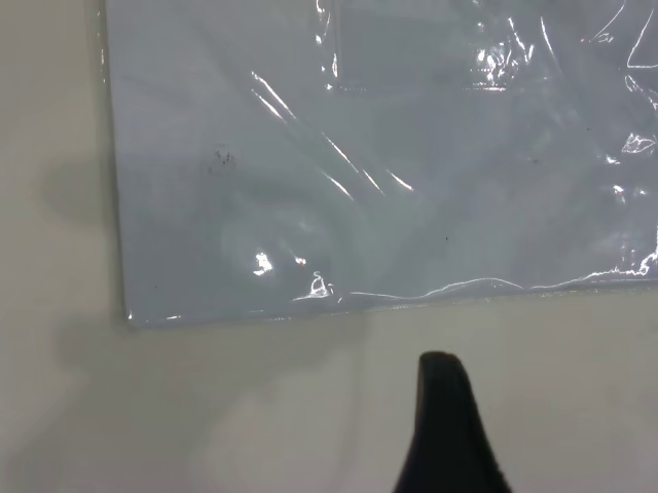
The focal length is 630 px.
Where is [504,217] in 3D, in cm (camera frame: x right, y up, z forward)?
(9.8, 2.1, 36.7)

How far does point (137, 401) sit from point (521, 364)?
21.7cm

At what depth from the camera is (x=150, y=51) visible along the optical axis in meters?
0.315

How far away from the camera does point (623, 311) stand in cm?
39.3

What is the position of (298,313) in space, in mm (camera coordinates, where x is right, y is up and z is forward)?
(-20, -32, 339)

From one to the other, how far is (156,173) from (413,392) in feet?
0.605

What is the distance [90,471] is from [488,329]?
227 mm

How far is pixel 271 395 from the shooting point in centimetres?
33.7

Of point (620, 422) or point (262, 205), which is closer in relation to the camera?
point (262, 205)

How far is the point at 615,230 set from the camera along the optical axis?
0.388 metres

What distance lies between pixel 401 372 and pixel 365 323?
0.036m

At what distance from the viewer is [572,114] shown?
376mm

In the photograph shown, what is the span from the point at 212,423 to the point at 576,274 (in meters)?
0.229

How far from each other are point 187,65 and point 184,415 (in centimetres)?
17.9

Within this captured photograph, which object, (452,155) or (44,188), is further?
(452,155)

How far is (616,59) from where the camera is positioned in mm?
382

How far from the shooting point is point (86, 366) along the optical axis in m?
0.314

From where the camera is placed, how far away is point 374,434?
35.3cm

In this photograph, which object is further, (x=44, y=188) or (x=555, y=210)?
(x=555, y=210)

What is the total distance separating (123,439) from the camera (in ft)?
1.048

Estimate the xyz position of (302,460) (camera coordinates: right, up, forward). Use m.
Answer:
(-0.018, -0.112, 0.343)
